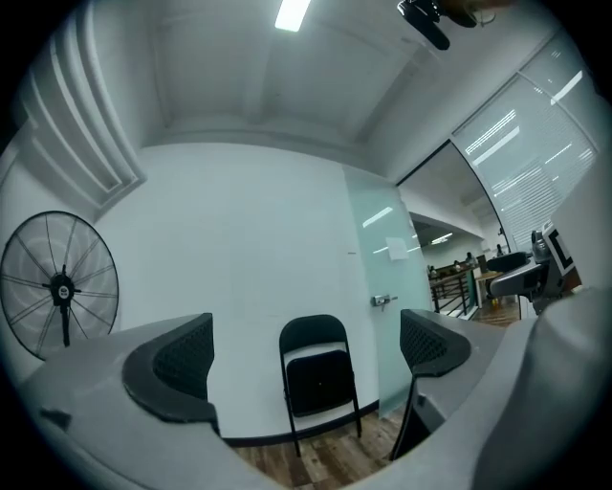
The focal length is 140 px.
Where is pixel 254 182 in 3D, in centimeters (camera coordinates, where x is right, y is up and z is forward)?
(-46.6, 54.3, 114.6)

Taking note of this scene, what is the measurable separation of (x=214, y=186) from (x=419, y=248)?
216.4cm

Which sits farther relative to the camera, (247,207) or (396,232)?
(396,232)

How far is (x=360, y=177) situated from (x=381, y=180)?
0.333 meters

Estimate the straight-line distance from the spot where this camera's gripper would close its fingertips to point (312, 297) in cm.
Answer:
92.3

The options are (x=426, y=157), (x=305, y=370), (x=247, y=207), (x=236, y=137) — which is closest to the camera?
(x=305, y=370)

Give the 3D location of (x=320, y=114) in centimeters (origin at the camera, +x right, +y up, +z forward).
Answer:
(18.0, 200.4, 176.2)

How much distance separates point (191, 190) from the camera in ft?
3.105

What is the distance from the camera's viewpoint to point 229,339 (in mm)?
724

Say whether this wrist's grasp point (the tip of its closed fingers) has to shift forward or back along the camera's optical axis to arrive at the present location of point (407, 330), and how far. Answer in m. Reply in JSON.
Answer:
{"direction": "back", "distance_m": 0.018}

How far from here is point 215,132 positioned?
4.616ft

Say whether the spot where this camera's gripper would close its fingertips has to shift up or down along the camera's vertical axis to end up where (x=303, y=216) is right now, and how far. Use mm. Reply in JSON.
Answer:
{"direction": "up", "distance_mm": 288}

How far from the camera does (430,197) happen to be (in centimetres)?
253.0

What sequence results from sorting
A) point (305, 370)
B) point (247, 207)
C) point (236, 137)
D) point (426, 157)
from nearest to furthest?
1. point (305, 370)
2. point (247, 207)
3. point (426, 157)
4. point (236, 137)

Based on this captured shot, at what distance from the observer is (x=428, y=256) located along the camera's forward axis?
4.743 metres

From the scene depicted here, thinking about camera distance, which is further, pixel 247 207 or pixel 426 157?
pixel 426 157

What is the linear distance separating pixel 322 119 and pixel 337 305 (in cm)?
256.3

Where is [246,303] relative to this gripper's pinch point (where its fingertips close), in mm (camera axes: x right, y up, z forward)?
(-403, -316, 723)

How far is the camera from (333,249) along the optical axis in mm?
1159

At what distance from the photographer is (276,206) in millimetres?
1132

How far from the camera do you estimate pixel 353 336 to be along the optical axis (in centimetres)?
96.6

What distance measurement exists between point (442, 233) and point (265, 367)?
6.235 meters

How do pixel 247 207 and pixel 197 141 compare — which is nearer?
pixel 247 207

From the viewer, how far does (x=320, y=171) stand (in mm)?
1427

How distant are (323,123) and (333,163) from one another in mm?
1052

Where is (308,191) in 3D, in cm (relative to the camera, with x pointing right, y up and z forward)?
(-0.6, 48.9, 127.8)

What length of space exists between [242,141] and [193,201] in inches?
44.30
